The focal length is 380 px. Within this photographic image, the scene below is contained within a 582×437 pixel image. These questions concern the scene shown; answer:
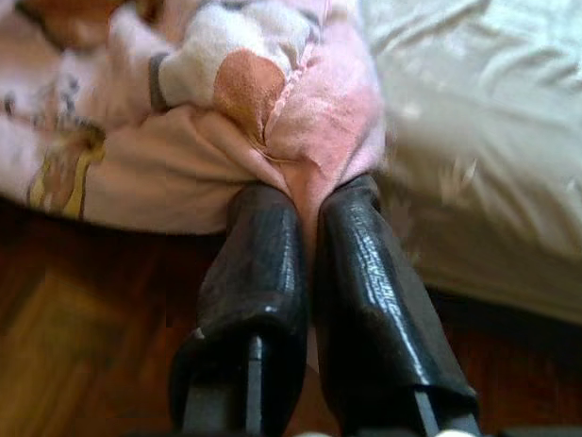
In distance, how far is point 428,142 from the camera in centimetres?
49.7

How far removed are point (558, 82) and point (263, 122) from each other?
2.376 feet

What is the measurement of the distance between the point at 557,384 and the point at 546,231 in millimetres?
574

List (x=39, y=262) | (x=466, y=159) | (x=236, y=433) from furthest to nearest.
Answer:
(x=39, y=262), (x=466, y=159), (x=236, y=433)

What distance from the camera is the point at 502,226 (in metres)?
0.52

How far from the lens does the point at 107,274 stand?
810mm

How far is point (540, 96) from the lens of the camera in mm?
600

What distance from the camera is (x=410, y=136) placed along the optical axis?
1.611ft

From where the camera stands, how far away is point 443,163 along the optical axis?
0.49 m

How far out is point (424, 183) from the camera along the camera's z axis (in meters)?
0.49

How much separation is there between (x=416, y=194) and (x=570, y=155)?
0.27 m

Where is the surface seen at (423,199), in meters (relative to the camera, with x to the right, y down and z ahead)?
(0.172, -0.025, 0.497)

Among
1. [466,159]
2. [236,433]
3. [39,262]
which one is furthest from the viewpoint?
[39,262]

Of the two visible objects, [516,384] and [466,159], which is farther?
[516,384]

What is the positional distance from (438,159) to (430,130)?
4.1 cm

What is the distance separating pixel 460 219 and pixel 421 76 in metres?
0.21

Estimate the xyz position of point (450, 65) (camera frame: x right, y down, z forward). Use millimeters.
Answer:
(241, -232, 572)

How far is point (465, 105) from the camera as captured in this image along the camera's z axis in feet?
1.79

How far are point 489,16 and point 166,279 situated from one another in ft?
2.65

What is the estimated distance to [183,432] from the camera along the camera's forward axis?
5.1 cm

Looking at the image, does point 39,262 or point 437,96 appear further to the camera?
point 39,262

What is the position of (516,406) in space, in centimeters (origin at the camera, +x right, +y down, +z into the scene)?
(49.6, 41.4, 83.3)

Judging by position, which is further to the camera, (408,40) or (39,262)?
(39,262)
